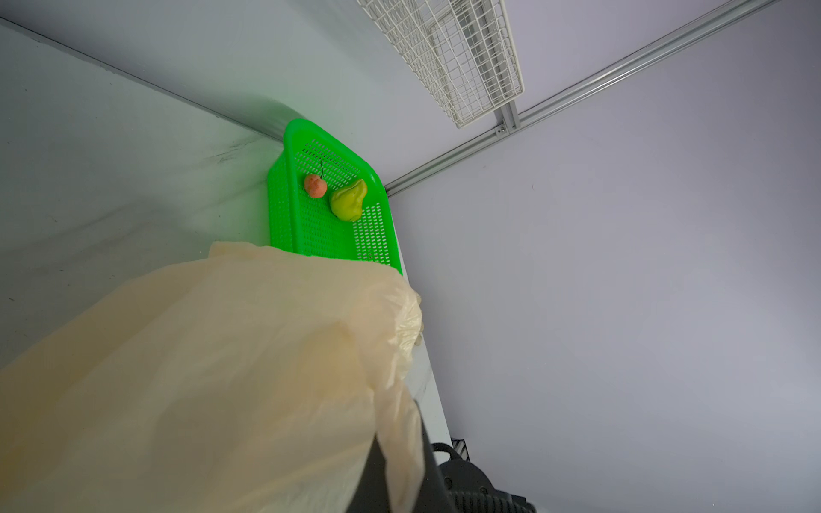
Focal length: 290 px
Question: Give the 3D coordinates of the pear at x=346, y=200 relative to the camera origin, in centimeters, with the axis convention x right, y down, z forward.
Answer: (-11.4, -9.9, 57.9)

